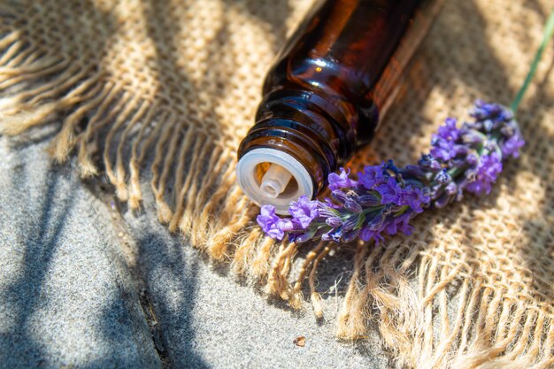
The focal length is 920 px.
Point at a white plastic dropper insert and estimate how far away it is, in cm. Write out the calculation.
Pixel: (273, 179)
Opposite edges: (236, 165), (312, 193)
Apparent size = √((312 - 236)² + (193 - 165)²) = 81 px
True size ≈ 1.5 cm
Depth = focal length × true size / apparent size = 920 × 1.5 / 81 = 17.0 cm
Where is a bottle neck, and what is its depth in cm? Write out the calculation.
Pixel: (304, 131)
Opposite edges: (256, 115), (354, 147)
Apparent size = √((354 - 256)² + (147 - 115)²) = 103 px
True size ≈ 2.0 cm
Depth = focal length × true size / apparent size = 920 × 2.0 / 103 = 17.9 cm
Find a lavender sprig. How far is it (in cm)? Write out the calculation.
Pixel: (405, 185)
Opposite edges: (275, 238), (519, 132)
Apparent size = √((519 - 275)² + (238 - 132)²) = 266 px
True size ≈ 5.2 cm
Depth = focal length × true size / apparent size = 920 × 5.2 / 266 = 18.0 cm
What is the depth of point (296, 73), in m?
0.181
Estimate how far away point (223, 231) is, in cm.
18.0
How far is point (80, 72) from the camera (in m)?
0.200
